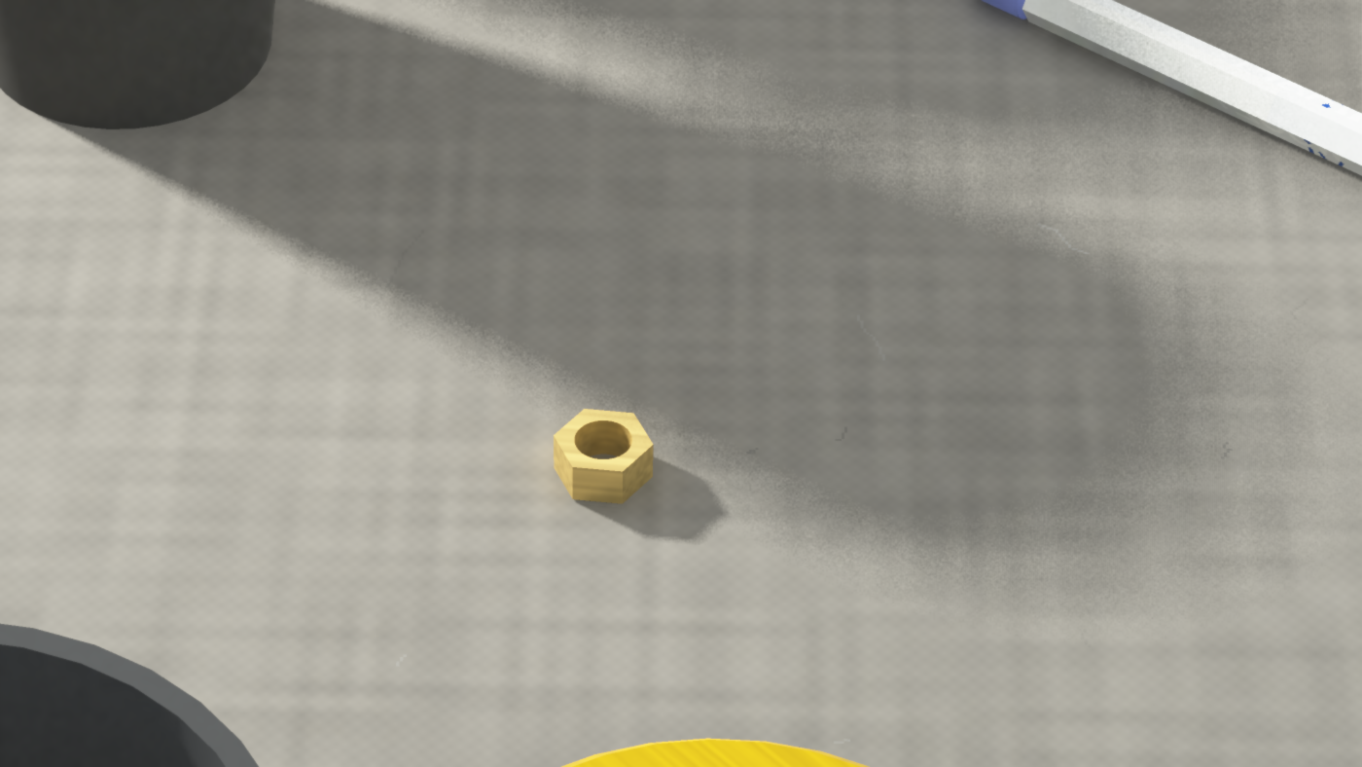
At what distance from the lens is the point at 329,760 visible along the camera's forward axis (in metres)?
0.585

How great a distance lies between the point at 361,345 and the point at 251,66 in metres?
0.069

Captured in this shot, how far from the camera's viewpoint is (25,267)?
2.173 feet

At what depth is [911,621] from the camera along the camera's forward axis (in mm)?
606

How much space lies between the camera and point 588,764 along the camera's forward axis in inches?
21.14

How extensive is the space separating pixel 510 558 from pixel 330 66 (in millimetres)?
121

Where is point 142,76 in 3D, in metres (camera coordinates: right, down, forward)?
(-0.086, -0.049, 0.680)

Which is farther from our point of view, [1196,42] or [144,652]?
[1196,42]

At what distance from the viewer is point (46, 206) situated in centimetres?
67.4

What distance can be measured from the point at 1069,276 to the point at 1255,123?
49 millimetres

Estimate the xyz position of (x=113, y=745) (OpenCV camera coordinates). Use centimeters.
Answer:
(-6.0, 3.8, 45.1)

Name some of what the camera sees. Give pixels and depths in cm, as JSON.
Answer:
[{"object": "nut", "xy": [603, 440], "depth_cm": 63.0}]

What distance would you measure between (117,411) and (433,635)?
6.8 centimetres

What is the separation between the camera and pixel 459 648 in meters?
0.601

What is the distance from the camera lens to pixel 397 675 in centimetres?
59.7

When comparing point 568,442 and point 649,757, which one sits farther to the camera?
point 568,442

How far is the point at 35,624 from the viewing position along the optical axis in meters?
0.604

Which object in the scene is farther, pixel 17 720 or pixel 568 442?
pixel 568 442
